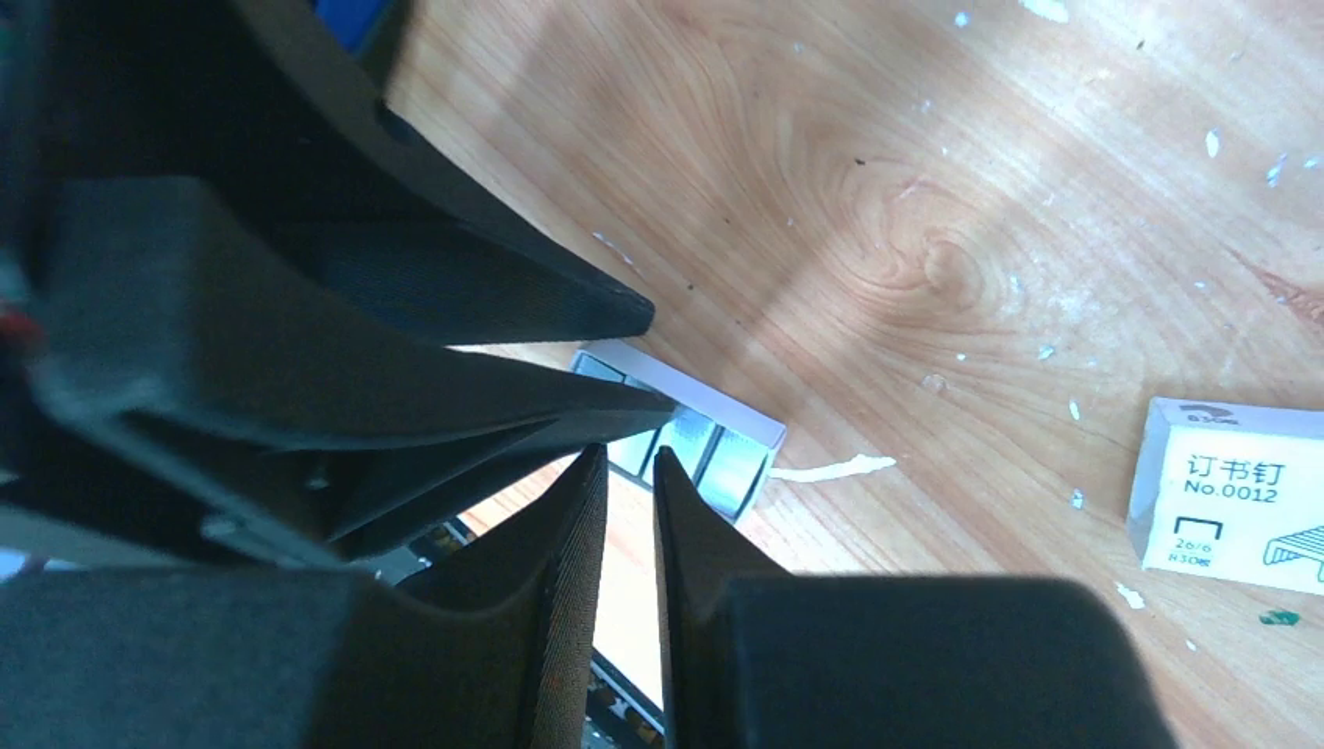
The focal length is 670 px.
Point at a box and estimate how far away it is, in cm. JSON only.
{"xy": [1224, 518], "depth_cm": 12.0}
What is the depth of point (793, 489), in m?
0.175
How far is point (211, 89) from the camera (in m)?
0.086
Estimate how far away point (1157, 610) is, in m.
0.147
